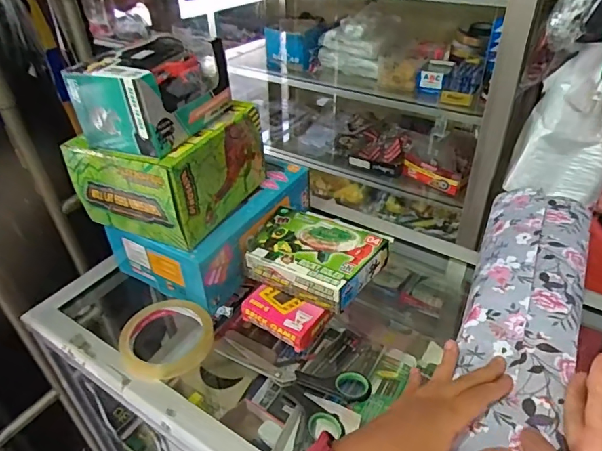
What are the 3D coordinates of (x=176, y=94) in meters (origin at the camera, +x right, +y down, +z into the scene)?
(-0.128, -0.135, 0.460)

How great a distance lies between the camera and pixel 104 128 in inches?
16.49

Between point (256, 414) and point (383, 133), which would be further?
point (383, 133)

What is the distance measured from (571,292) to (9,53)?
0.687m

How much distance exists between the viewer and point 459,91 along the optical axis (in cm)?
95.5

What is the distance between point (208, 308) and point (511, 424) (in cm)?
31.6

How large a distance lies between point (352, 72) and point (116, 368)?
2.938 ft

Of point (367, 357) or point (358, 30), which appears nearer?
point (367, 357)

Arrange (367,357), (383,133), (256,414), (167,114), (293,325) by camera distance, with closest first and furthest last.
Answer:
(167,114), (293,325), (256,414), (367,357), (383,133)

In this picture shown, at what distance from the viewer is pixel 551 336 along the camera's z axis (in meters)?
0.392

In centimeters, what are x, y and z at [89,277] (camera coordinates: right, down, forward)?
(-25.6, 6.3, 54.4)

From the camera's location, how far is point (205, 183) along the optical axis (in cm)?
46.2

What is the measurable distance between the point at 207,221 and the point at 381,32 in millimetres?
791

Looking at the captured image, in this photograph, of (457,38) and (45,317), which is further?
(457,38)

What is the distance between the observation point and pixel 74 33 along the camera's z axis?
569mm

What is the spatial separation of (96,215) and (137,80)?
0.191 m

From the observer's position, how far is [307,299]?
48.2cm

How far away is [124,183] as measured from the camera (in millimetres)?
447

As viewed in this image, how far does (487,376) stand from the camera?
36.0 centimetres

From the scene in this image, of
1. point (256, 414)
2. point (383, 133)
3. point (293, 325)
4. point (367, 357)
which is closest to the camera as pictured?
point (293, 325)

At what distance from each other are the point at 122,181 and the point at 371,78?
80.8 cm

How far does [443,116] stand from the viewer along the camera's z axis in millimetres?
936

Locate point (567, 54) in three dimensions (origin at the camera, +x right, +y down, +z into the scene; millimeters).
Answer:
(461, -296, 777)
